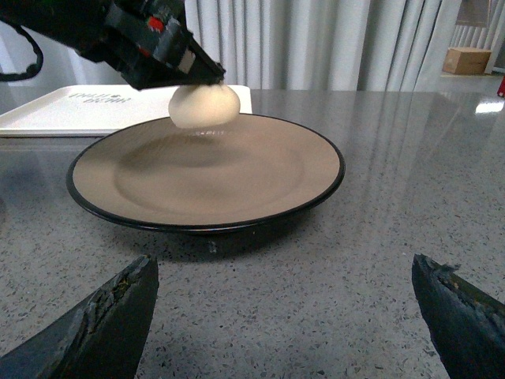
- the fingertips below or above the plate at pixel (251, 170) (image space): below
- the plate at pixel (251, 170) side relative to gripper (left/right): left
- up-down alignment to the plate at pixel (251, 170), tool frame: 0.062 m down
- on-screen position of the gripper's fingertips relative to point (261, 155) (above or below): below
